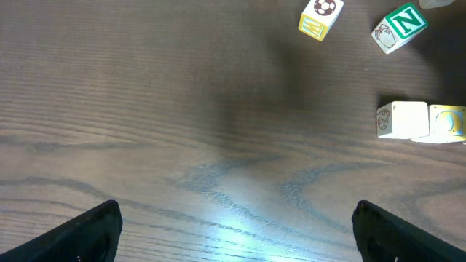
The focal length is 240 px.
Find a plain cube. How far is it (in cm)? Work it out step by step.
Position in the image: (402, 116)
Edges: (402, 101), (402, 138)
Size in the image = 138 - 101 = 37 px
Physical size ~ 3.3 cm
Distance = focal length * physical size / size in the image = 240 * 3.3 / 37 = 21.4 cm
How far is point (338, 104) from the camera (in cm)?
24.6
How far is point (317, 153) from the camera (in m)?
0.241
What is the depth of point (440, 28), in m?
0.244
